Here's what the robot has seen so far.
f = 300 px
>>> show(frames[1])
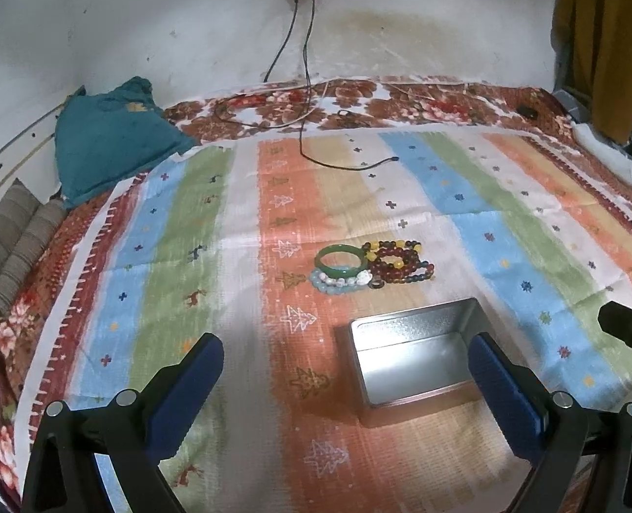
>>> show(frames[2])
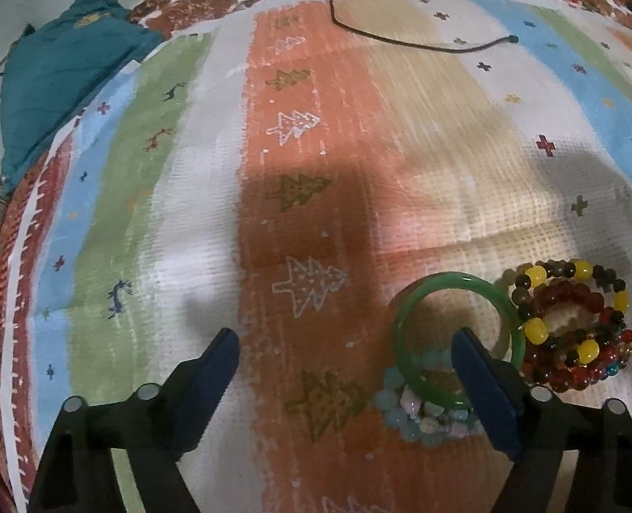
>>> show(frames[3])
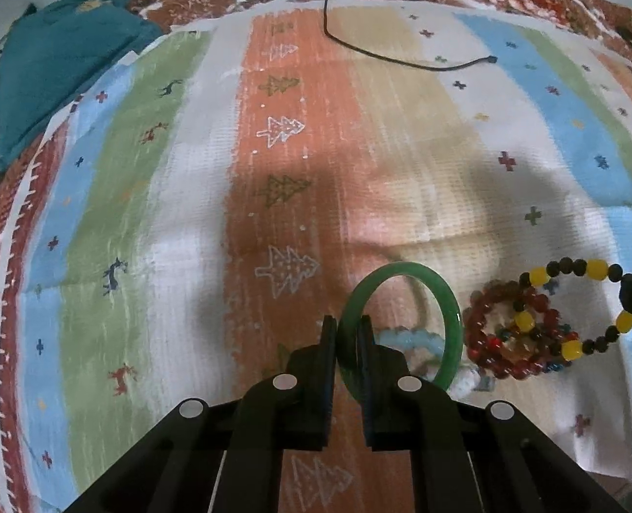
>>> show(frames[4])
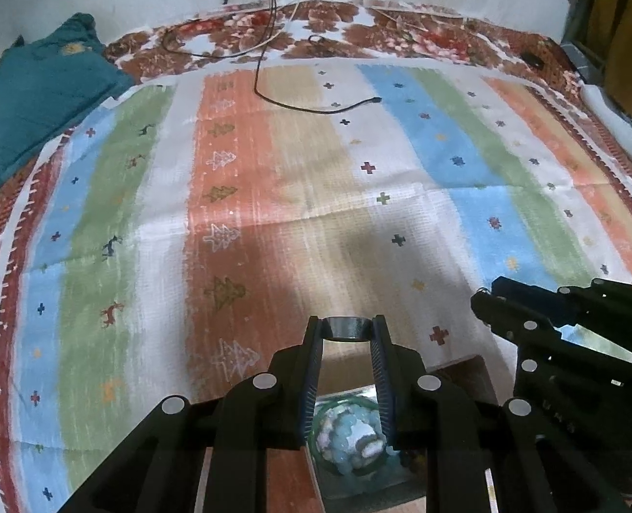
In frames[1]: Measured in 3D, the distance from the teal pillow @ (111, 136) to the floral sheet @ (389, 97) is 89 cm.
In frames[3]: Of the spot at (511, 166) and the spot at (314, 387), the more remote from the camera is the spot at (511, 166).
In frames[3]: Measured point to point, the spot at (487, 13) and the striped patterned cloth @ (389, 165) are 45 cm apart.
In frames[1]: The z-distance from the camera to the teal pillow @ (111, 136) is 66 cm.
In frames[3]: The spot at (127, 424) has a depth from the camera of 16 cm.
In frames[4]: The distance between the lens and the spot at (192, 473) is 6 cm.
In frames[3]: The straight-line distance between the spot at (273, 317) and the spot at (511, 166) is 22 cm.
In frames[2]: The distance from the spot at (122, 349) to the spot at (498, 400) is 22 cm.
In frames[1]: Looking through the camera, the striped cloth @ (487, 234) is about 44 cm away.
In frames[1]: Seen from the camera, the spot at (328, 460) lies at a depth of 23 cm.
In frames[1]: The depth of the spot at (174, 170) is 64 cm.
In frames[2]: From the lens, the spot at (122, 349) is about 17 cm away.
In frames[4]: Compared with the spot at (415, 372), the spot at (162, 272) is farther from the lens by 20 cm.
